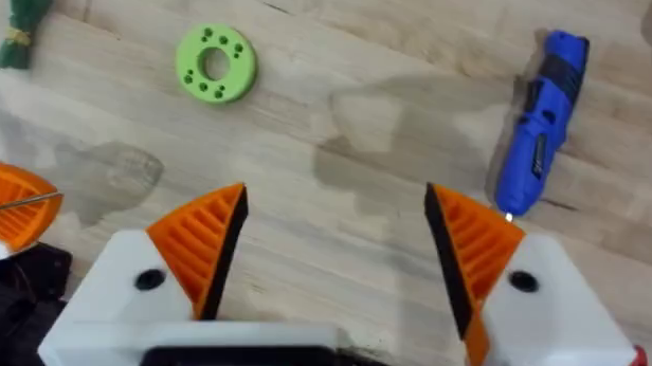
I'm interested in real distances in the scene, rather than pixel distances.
Point (292, 203) and point (82, 40) are 12.6 in apart.
The camera sees point (615, 85) at a depth of 16.9 in.
The range from the camera to point (562, 136) is 16.3 in.
The camera's distance to point (644, 97) comes out to 17.0 in.
Of point (338, 292) and point (512, 49), the more remote from the camera is point (338, 292).
The segment joining point (644, 97) and point (512, 49) has a length of 6.3 in.
Point (615, 85) and point (562, 136) are 3.8 in apart.
